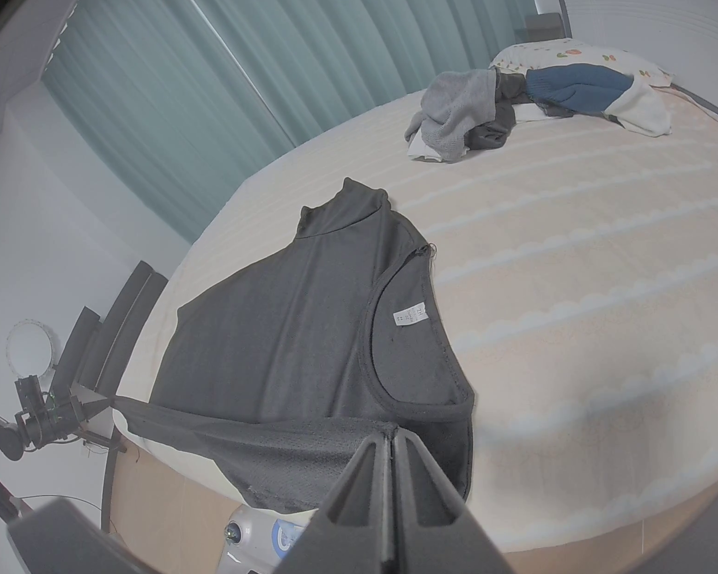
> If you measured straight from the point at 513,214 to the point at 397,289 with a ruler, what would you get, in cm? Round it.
Looks like 16 centimeters.
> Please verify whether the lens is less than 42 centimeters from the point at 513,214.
Yes
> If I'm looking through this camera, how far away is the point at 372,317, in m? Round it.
The camera is 0.24 meters from the point at 372,317.
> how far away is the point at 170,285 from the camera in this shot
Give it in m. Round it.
Maybe 0.86 meters.
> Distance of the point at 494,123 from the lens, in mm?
It's roughly 333 millimeters from the lens.
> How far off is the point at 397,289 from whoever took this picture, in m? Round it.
0.25 meters from the camera.
